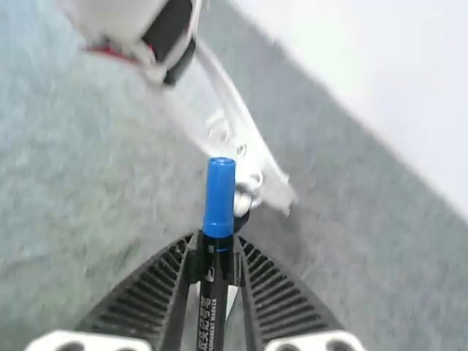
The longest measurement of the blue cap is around 3.0 cm.
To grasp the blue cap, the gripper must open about 1.0 cm.
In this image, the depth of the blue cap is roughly 12.2 cm.
